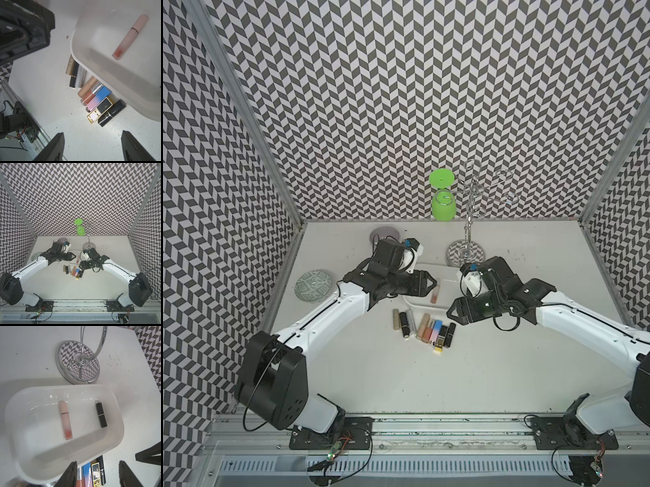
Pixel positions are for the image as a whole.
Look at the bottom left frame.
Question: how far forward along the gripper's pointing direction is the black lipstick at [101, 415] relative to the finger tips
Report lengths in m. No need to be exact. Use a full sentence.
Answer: In the gripper's forward direction, the gap from the tips to the black lipstick at [101, 415] measures 0.20 meters.

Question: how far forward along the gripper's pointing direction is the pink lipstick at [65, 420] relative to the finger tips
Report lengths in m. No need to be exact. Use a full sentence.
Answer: In the gripper's forward direction, the gap from the tips to the pink lipstick at [65, 420] measures 0.14 meters.

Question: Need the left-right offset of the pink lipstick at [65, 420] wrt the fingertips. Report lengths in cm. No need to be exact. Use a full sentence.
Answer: The side offset from the fingertips to the pink lipstick at [65, 420] works out to 8 centimeters left.

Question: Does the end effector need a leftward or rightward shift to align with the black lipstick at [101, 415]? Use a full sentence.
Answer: Measured against the claw, the black lipstick at [101, 415] lies right.

